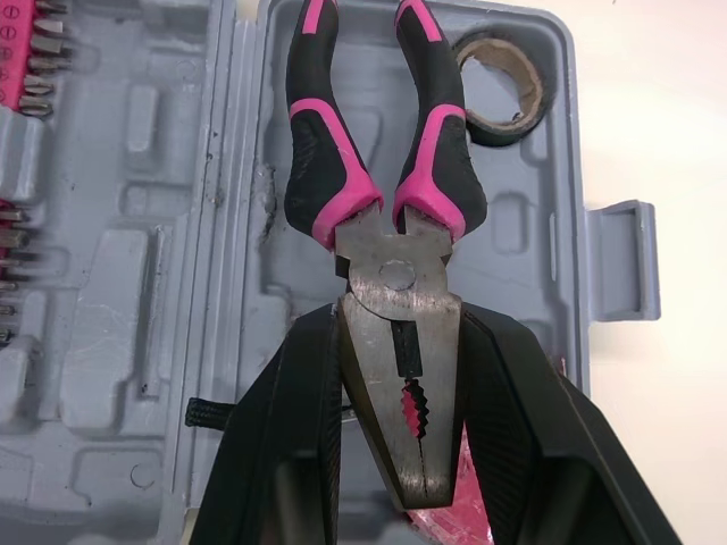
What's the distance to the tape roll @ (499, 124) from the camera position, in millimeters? 166 millimeters.
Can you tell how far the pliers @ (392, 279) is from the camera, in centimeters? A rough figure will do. 9 centimeters.
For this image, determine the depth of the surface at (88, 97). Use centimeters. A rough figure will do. 16 centimeters.
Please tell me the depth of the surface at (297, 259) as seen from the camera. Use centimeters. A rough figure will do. 16 centimeters.
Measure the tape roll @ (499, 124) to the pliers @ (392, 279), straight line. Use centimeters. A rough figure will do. 10 centimeters.
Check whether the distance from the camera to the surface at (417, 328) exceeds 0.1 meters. No.
